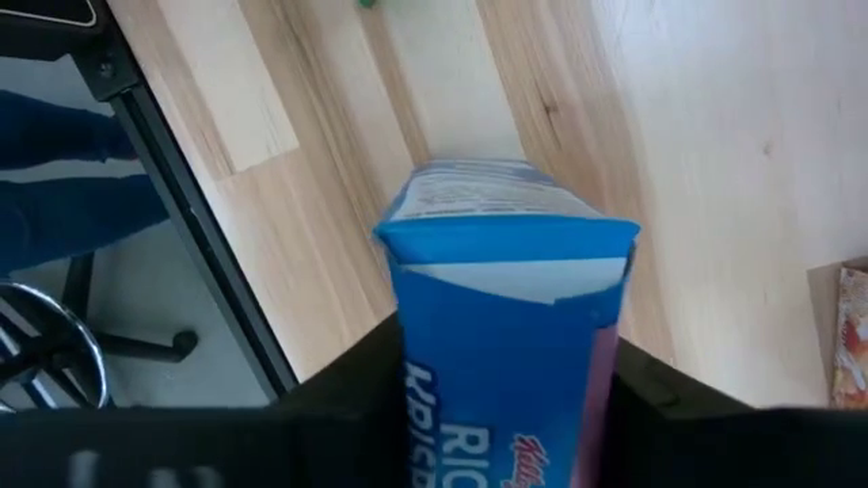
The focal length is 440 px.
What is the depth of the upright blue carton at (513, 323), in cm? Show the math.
True size: about 3.1 cm
Edge pixels: (400, 323), (617, 323)
Size in the image = 617 - 400 = 217 px
Distance from the camera = focal length * true size / size in the image = 440 * 3.1 / 217 = 6.3 cm
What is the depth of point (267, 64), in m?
0.178
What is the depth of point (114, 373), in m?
1.359
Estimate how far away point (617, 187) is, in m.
0.170
